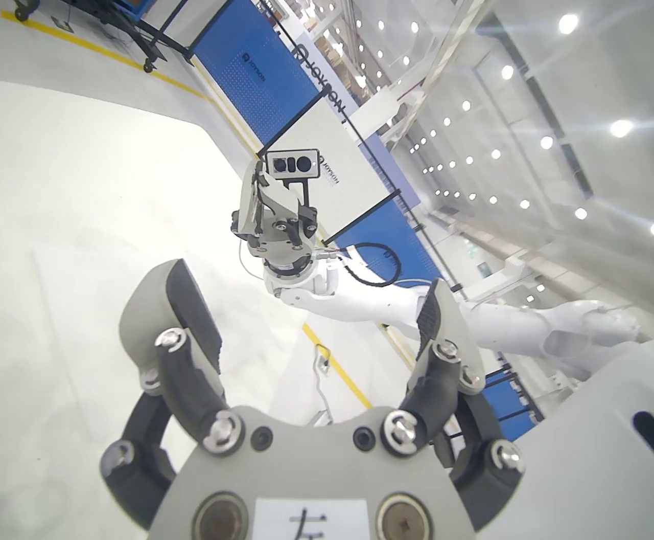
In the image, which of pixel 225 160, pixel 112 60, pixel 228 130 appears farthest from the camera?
pixel 228 130

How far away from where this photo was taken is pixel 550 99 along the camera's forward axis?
3423mm

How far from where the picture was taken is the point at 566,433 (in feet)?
0.924

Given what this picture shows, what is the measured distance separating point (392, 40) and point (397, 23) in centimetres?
34.2

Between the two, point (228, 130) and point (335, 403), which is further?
point (228, 130)

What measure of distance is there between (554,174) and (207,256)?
19.587ft

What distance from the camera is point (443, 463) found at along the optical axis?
1680mm

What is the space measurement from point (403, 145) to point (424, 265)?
3983 mm

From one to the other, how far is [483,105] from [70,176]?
6189 mm

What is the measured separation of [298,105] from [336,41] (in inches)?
162.05

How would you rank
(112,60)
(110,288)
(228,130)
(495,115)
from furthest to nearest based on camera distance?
(495,115)
(228,130)
(112,60)
(110,288)

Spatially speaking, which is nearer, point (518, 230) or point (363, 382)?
point (363, 382)

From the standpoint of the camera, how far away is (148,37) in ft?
7.258

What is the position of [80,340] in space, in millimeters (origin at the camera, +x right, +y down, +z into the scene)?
(-237, 70, 230)

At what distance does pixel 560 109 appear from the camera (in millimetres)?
3361

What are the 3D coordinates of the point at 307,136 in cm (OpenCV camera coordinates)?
(-12.7, -160.7, 289.4)

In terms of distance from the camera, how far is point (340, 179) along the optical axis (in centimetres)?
303.0

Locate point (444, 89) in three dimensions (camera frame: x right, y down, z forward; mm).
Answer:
(2665, -3823, 4930)

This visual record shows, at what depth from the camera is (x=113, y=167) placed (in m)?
0.364

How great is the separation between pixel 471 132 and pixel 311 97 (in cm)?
413.2

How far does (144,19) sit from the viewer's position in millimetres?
2124

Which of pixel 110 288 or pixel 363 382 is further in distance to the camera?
pixel 363 382

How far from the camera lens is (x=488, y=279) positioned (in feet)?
16.572
